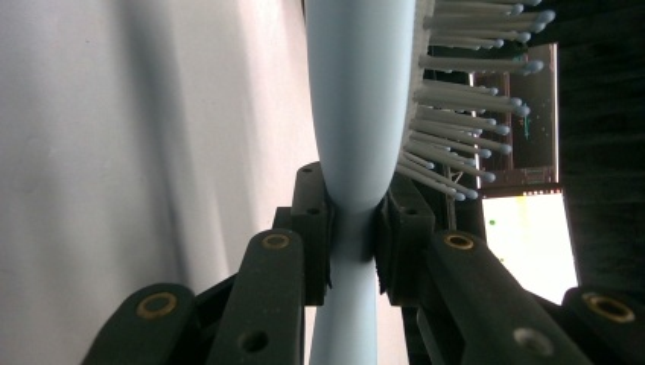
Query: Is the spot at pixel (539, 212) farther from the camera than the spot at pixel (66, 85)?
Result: yes
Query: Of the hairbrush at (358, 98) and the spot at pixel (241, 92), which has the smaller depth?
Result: The hairbrush at (358, 98) is closer.
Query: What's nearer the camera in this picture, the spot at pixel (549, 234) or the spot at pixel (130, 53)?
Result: Going with the spot at pixel (130, 53).
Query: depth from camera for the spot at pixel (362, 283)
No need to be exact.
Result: 93 millimeters, roughly.
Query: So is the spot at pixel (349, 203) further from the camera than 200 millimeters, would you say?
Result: no
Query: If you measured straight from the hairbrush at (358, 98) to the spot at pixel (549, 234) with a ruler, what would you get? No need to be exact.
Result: Approximately 1811 millimeters.
